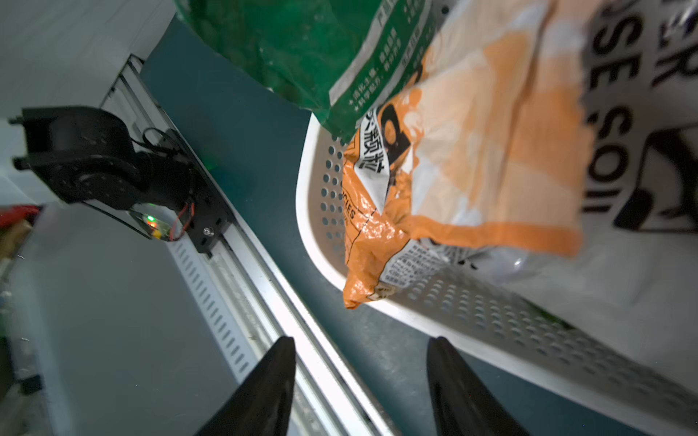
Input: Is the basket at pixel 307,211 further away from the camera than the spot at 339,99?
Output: yes
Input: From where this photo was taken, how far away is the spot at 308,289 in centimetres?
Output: approx. 28.5 cm
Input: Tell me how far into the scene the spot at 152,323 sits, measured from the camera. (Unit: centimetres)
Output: approx. 36.5 cm
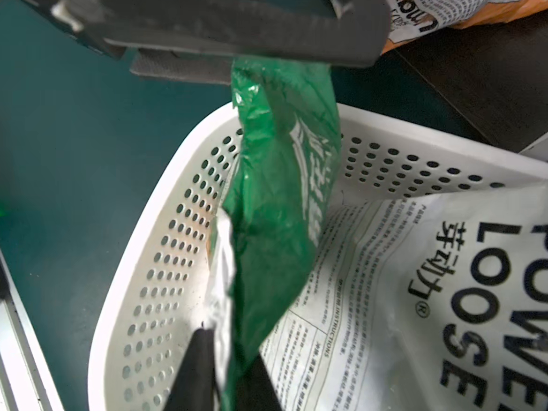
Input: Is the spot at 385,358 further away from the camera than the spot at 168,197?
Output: no
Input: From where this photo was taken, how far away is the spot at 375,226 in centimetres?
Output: approx. 19.4 cm
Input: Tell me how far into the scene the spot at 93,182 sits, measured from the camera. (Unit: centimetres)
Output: approx. 30.6 cm
